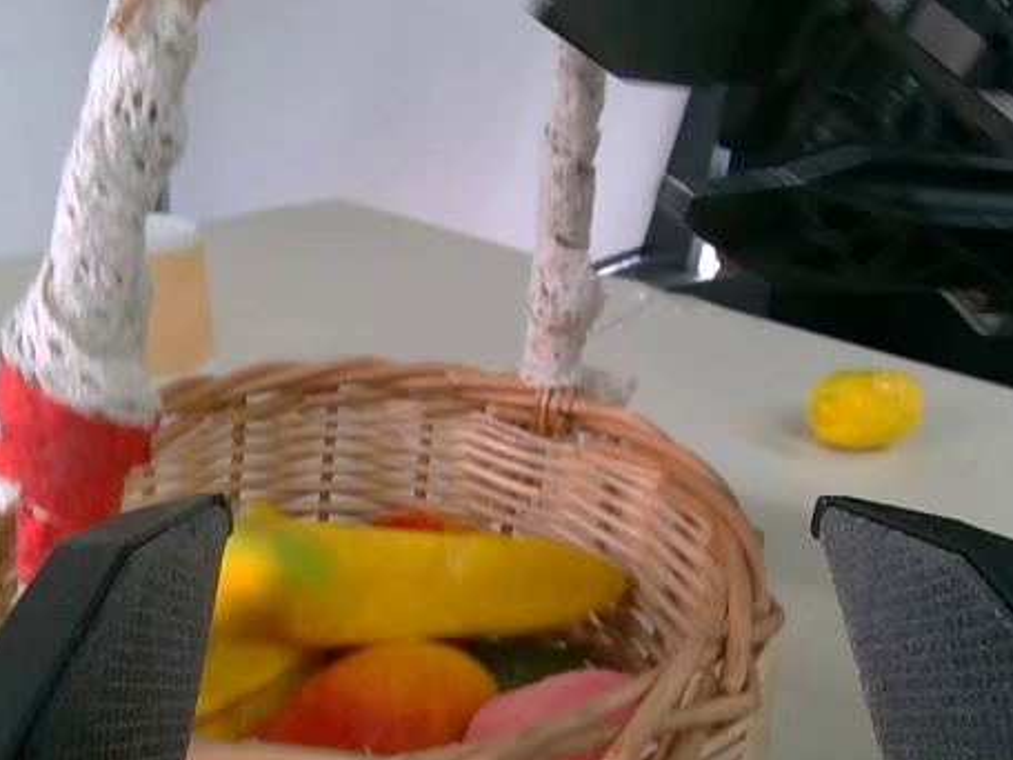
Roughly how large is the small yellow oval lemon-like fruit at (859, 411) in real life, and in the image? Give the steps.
Physical size ≈ 6.4 cm
Edge pixels: (809, 411), (920, 411)
Size in pixels = 920 - 809 = 111 px
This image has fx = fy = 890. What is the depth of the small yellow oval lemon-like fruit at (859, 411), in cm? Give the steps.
Distance = focal length · physical size / size in pixels = 890 · 6.4 / 111 = 51.3 cm
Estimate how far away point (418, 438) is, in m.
0.306
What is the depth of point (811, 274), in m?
0.148
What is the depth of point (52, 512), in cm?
12.9
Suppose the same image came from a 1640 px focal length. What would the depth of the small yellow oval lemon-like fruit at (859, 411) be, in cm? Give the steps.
Distance = focal length · physical size / size in pixels = 1640 · 6.4 / 111 = 94.6 cm
